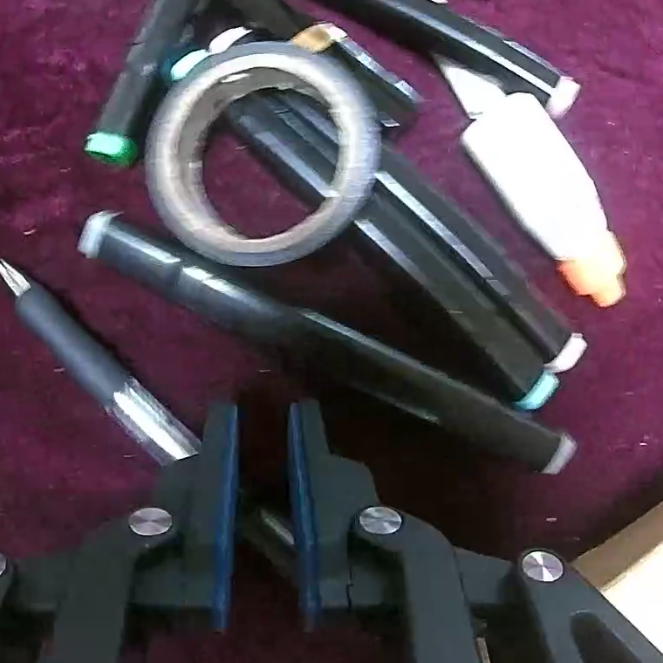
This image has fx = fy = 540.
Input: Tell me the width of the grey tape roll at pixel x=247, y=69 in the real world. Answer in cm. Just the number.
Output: 6.1
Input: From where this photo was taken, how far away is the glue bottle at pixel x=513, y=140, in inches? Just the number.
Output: 5.5
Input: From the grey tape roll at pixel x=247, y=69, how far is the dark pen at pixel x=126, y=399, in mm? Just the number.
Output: 93
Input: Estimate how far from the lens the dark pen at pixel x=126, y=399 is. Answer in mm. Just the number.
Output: 132
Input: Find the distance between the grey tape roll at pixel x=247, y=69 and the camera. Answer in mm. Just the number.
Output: 138
